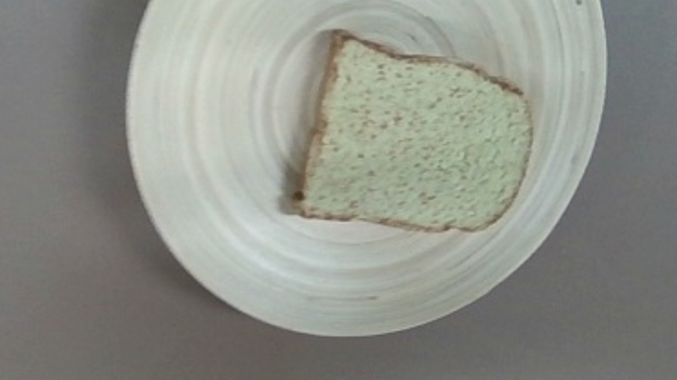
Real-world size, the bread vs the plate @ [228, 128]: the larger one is the plate.
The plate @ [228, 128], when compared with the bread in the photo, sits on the left.
